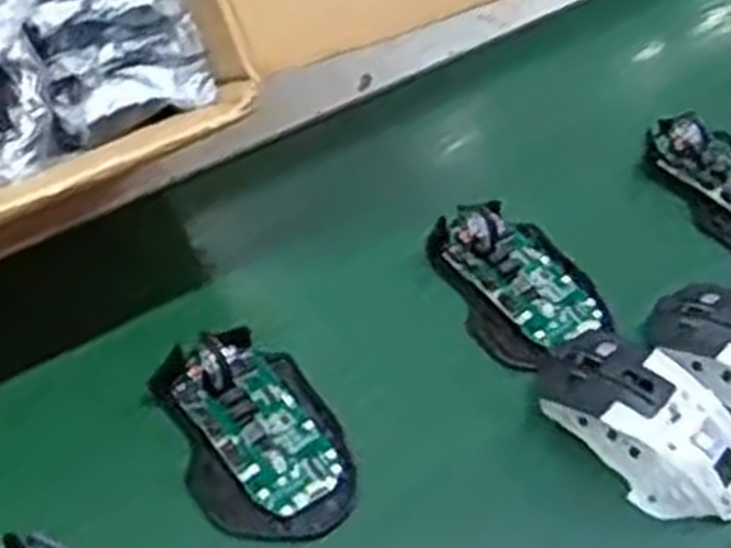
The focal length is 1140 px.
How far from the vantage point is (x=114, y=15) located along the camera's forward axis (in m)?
0.515

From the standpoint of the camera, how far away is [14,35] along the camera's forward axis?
495mm

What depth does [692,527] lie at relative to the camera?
0.547 metres

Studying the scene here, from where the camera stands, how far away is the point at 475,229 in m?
0.613

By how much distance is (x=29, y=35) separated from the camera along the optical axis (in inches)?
19.85

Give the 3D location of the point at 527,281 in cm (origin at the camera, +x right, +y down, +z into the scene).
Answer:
(8.7, 0.4, 60.7)

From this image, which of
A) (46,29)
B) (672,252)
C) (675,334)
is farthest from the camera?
(672,252)

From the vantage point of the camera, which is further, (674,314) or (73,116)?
(674,314)

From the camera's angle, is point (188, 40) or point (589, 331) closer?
point (188, 40)

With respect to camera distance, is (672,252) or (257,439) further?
(672,252)

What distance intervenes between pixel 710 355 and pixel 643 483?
0.079 m

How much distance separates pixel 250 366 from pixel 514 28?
34.0 cm

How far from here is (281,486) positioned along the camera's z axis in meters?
0.527

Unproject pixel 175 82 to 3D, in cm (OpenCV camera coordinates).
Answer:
(-8.8, -8.8, 52.8)

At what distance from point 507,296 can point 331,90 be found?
0.190 m

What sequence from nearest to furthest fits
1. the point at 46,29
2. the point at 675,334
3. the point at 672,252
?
the point at 46,29, the point at 675,334, the point at 672,252

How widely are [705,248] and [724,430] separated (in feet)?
0.456

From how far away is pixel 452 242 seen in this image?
615mm

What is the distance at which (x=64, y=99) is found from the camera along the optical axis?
51.6cm

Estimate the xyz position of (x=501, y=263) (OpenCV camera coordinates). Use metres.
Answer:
(0.073, -0.006, 0.612)

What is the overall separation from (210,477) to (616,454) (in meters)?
0.192

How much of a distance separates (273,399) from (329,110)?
211mm

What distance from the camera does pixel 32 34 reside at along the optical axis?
0.504 m
